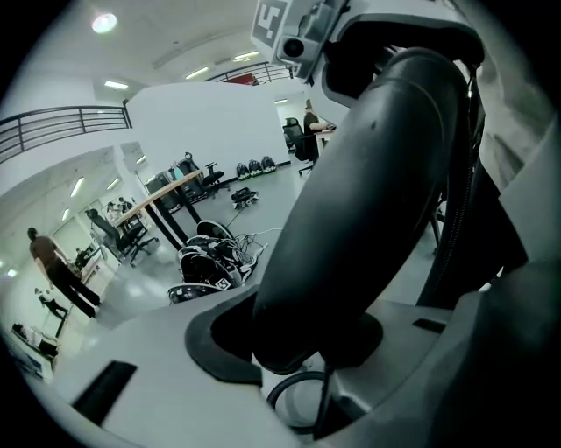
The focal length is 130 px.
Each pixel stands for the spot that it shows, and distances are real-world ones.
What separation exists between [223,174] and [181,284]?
295.8 cm

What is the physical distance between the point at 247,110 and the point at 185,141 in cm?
179.4

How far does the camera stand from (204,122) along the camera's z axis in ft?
8.581

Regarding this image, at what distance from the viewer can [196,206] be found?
9.134 feet

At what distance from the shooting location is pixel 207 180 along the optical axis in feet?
9.056

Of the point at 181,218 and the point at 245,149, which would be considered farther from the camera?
the point at 245,149

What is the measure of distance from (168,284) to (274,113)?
411.9cm

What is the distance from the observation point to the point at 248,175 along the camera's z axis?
11.188ft

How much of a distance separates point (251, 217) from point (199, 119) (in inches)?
124.23

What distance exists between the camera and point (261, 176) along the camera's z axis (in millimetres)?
3223

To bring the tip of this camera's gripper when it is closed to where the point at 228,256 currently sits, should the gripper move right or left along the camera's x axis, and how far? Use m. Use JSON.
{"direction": "left", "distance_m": 0.363}

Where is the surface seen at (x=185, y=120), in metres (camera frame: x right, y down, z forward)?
(-2.420, -2.579, 2.438)

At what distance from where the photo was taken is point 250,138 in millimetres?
3121

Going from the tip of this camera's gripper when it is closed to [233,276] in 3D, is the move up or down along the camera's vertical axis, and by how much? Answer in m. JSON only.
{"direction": "down", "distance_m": 0.304}

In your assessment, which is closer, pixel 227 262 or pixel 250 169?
pixel 227 262

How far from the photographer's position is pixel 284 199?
187.9cm

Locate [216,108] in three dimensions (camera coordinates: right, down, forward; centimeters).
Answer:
(-162.3, -286.1, 252.8)

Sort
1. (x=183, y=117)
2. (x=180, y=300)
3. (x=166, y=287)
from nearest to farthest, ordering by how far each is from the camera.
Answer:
(x=180, y=300) < (x=166, y=287) < (x=183, y=117)

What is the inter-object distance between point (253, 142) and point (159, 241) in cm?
315.4

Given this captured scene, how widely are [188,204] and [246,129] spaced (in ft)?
8.920

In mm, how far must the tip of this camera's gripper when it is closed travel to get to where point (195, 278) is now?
811

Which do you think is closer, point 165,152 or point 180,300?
point 180,300

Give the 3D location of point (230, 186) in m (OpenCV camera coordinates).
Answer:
(-1.296, -0.889, 3.223)

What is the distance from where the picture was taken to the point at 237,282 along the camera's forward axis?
80.9 centimetres

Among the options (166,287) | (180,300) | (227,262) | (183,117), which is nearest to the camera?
(180,300)

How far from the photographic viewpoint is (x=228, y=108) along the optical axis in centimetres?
262.3

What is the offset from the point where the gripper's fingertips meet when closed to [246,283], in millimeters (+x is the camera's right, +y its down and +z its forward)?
(-259, 406, 803)
